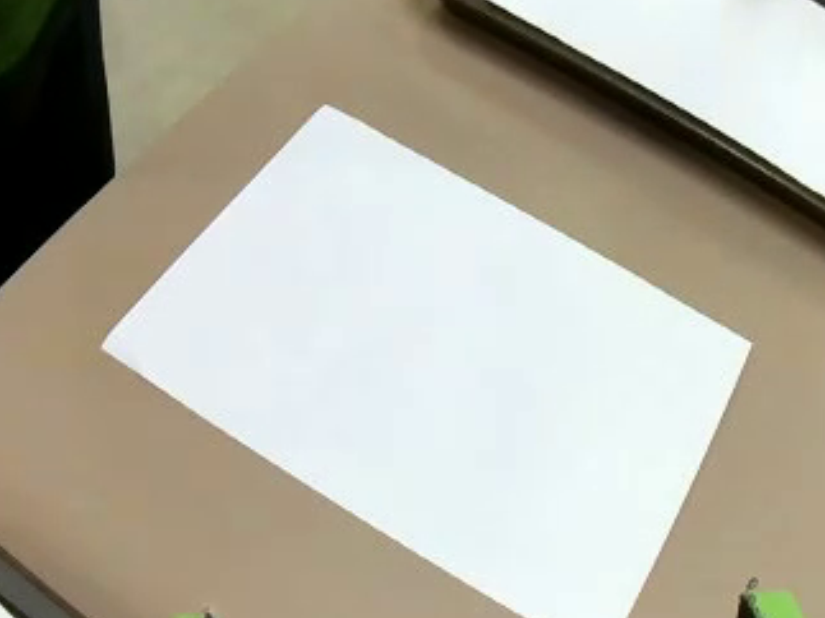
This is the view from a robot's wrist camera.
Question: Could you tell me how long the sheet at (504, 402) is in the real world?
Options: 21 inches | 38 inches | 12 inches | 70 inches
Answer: 12 inches

